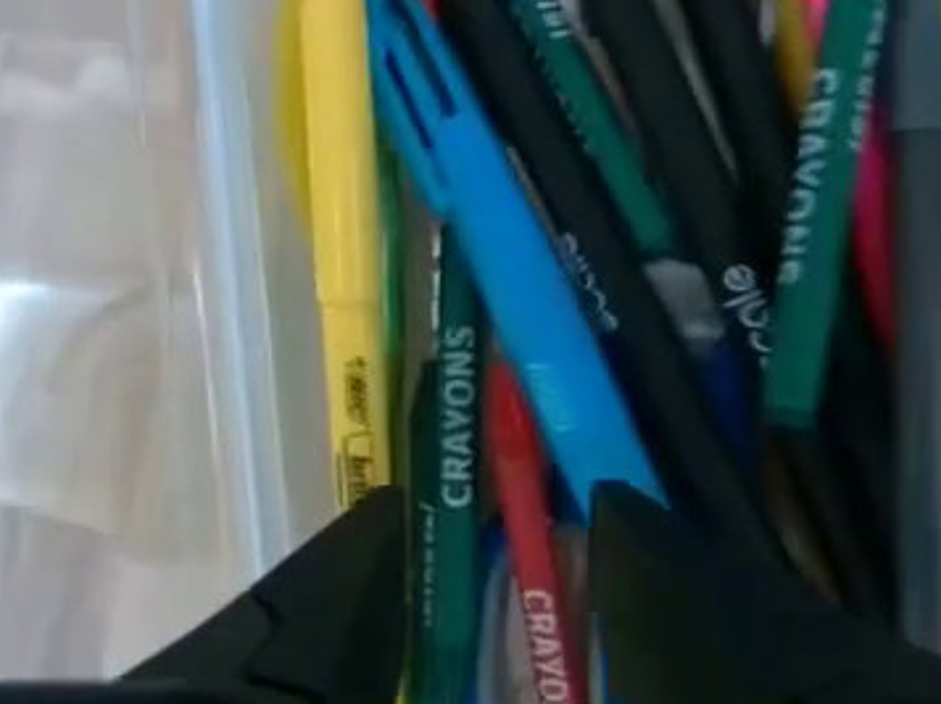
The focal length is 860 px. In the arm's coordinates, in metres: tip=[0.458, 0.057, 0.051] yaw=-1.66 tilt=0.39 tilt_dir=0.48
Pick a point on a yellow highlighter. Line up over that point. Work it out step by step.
Yellow highlighter: pixel (322, 38)
Spot straight below the gripper: (529, 491)
Gap right in the picture ≈ -0.033 m
Gap up in the picture ≈ 0.073 m
Picture right, in the arm's axes = (cos(yaw), sin(yaw)) = (cos(-1.66), sin(-1.66)) = (-0.089, -0.996)
Picture up, in the arm's axes = (-sin(yaw), cos(yaw)) = (0.996, -0.089)
Move = gap right * picture right + gap up * picture up = -0.033 * (-0.089, -0.996) + 0.073 * (0.996, -0.089) = (0.076, 0.026) m
Goal = tip + move = (0.458, 0.057) + (0.076, 0.026) = (0.534, 0.083) m
Length of the move = sqrt(0.076^2 + 0.026^2) = 0.080 m
Lined up before moving (within 0.02 m)? 0.080 >= 0.02, so no
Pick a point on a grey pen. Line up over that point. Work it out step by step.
Grey pen: pixel (926, 106)
Spot straight below the gripper: (529, 491)
Gap right in the picture ≈ 0.057 m
Gap up in the picture ≈ 0.058 m
Picture right, in the arm's axes = (cos(yaw), sin(yaw)) = (cos(-1.66), sin(-1.66)) = (-0.089, -0.996)
Picture up, in the arm's axes = (-sin(yaw), cos(yaw)) = (0.996, -0.089)
Move = gap right * picture right + gap up * picture up = 0.057 * (-0.089, -0.996) + 0.058 * (0.996, -0.089) = (0.053, -0.062) m
Goal = tip + move = (0.458, 0.057) + (0.053, -0.062) = (0.511, -0.005) m
Length of the move = sqrt(0.053^2 + (-0.062)^2) = 0.082 m
Lined up before moving (within 0.02 m)? 0.082 >= 0.02, so no
